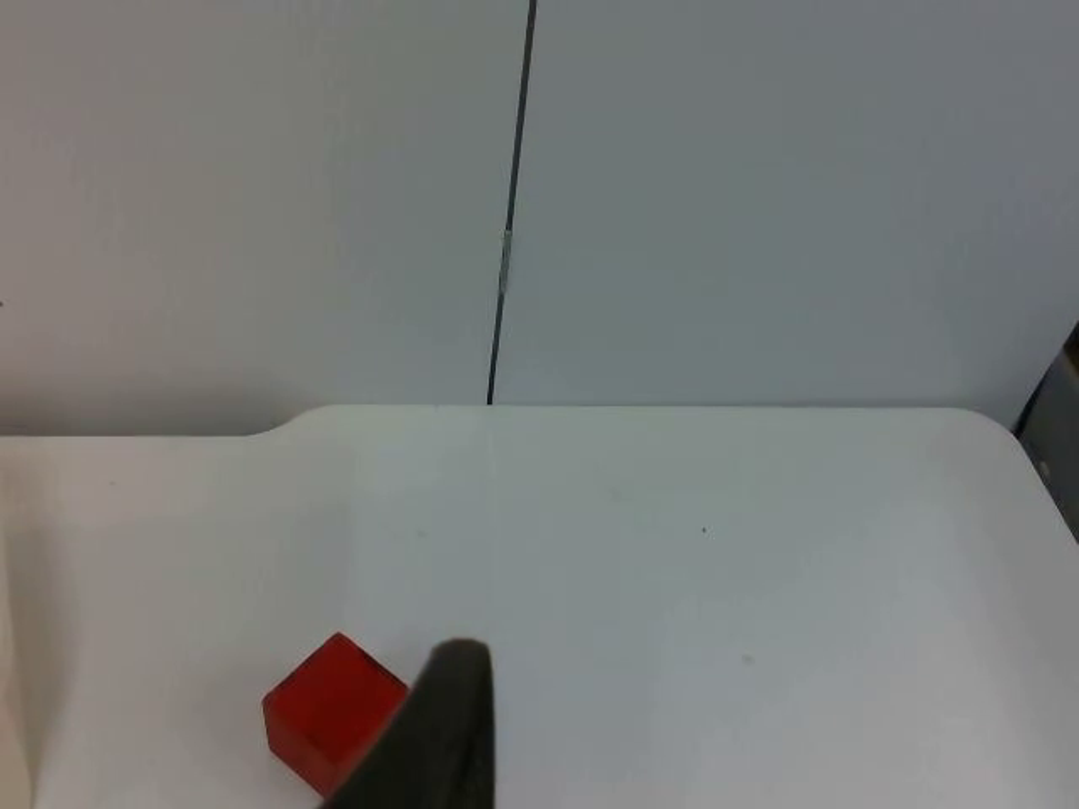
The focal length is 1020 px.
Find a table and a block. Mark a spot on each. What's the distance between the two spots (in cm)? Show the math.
Table: at (708, 575), depth ~ 62.2 cm
Block: at (334, 710), depth ~ 47.9 cm
Difference in the image plane ~ 20.2 cm
Depth difference = 62.2 - 47.9 = 14.3 cm
Total distance = sqrt(difference in the image plane**2 + depth difference**2) = sqrt(20.2**2 + 14.3**2) = 24.7 cm
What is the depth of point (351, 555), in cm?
60.3
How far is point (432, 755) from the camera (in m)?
0.09
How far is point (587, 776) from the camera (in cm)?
51.8
